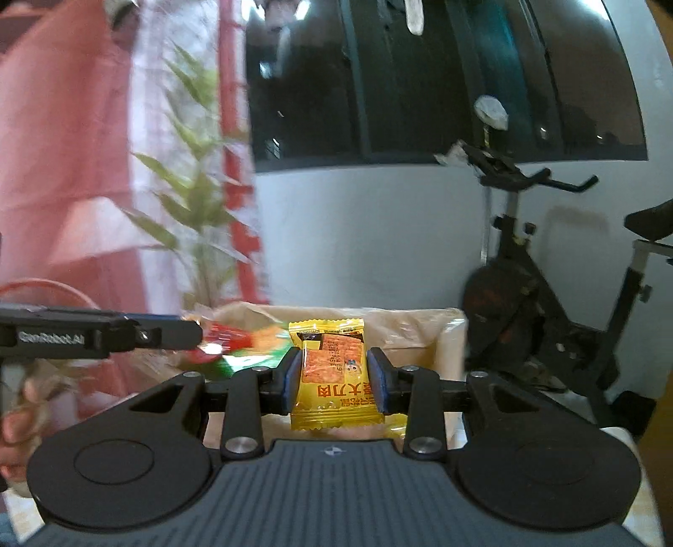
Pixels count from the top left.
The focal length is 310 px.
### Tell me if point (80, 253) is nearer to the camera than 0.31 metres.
no

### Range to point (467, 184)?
1.446 metres

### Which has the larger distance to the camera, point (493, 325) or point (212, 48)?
point (493, 325)

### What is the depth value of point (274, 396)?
0.090 metres

